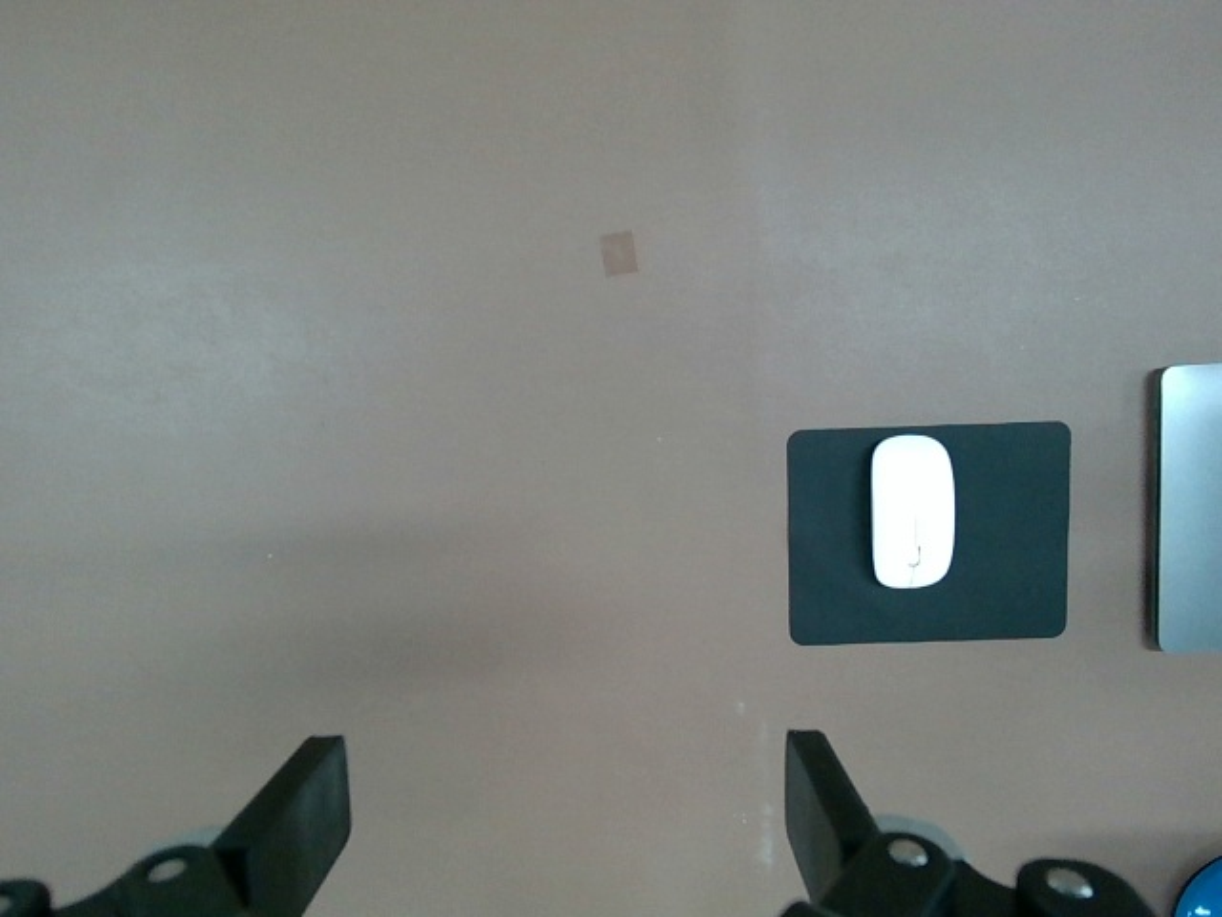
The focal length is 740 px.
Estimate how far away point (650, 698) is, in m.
0.568
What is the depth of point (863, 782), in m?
0.570
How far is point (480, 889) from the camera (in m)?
0.587
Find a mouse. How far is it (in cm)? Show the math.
Position in the image: (909, 467)
Endpoints: (912, 434), (912, 587)
Size in pixels = 587 - 434 = 153 px
Actual size ≈ 11.2 cm
Distance = focal length × actual size / size in pixels = 740 × 11.2 / 153 = 54.2 cm
